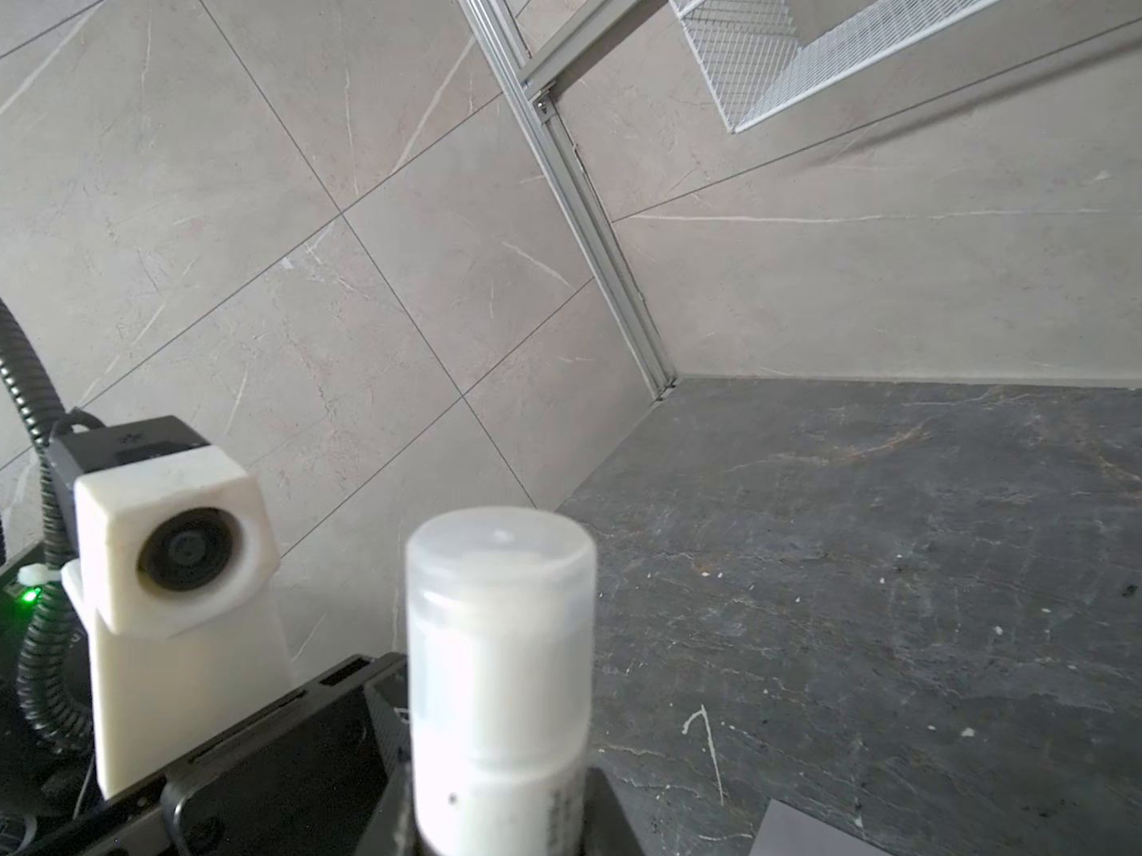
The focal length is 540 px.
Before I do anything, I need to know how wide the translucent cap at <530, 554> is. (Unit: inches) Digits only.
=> 0.9
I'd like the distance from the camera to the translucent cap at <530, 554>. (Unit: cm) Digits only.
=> 6.6
